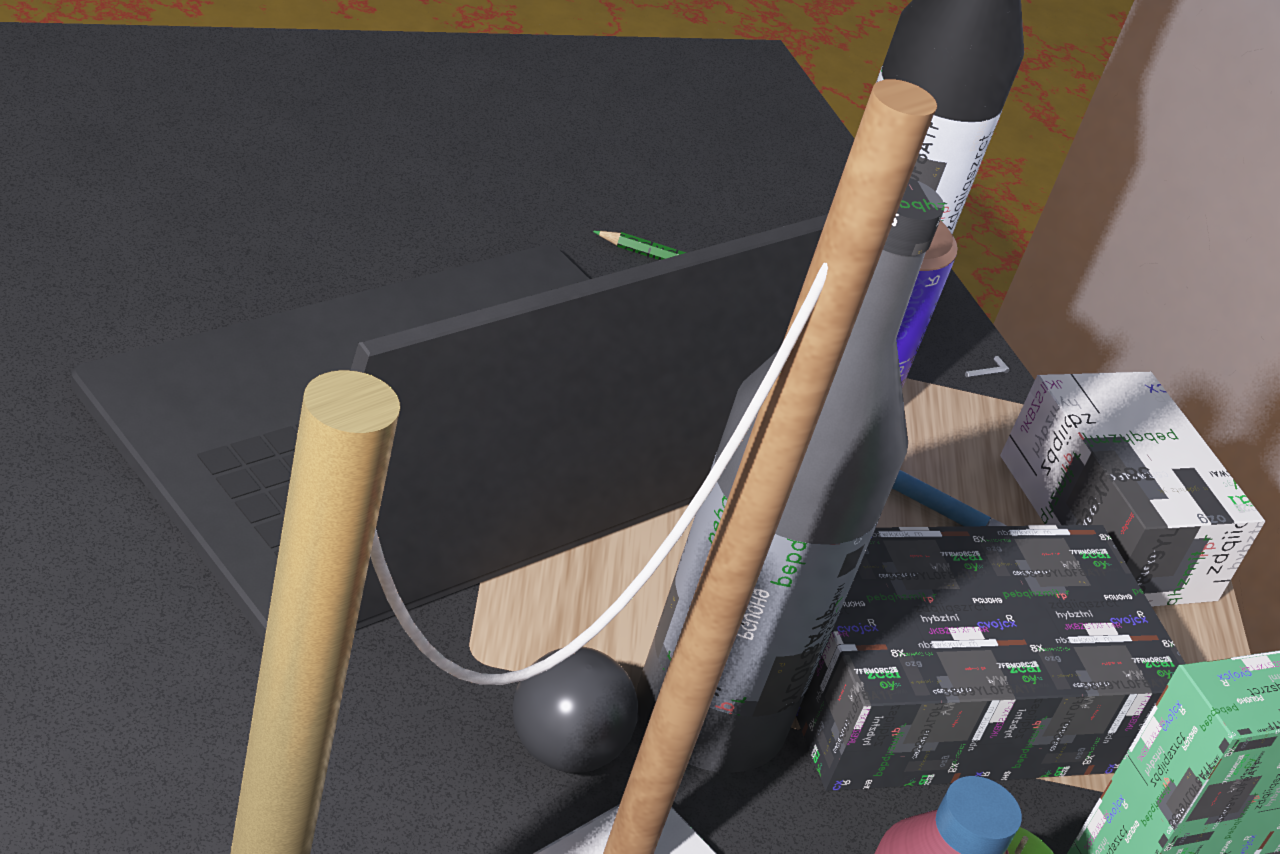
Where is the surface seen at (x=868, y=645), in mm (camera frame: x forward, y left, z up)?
(910, -107, -102)

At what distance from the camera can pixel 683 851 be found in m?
0.85

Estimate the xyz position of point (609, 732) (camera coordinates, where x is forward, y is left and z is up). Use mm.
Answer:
(860, 13, -135)

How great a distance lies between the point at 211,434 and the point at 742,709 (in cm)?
31.0

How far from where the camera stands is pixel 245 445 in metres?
0.99

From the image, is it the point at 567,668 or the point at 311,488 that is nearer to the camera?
the point at 311,488

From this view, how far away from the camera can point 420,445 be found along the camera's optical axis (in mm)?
835

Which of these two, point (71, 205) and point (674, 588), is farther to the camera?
point (71, 205)

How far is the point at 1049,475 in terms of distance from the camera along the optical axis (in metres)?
1.10

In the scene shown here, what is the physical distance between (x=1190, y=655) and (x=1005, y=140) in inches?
88.26

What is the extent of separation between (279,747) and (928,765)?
1.418ft

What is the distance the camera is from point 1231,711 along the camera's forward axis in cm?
78.1

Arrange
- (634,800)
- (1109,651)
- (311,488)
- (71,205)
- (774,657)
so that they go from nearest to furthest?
(311,488), (634,800), (774,657), (1109,651), (71,205)

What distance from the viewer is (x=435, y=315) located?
1.11 metres

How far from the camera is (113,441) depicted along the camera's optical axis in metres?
0.98

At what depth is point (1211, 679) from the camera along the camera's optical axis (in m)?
0.79

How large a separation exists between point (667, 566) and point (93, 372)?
31.3 centimetres
